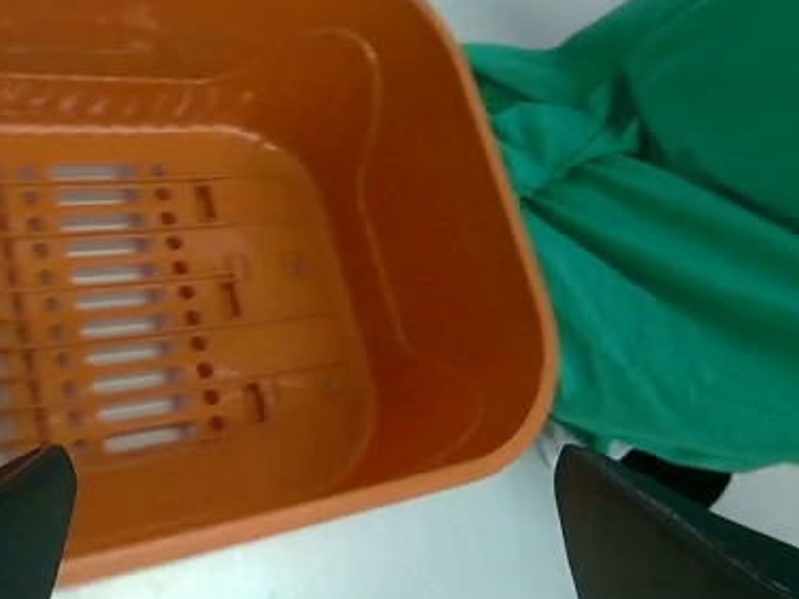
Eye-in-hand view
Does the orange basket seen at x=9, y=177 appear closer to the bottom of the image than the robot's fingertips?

No.

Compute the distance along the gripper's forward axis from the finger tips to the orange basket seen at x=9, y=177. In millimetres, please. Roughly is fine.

About 290 millimetres along the axis.

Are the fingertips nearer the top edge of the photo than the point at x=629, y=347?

No.

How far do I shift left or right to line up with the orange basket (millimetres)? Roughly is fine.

That's 170 millimetres to the left.

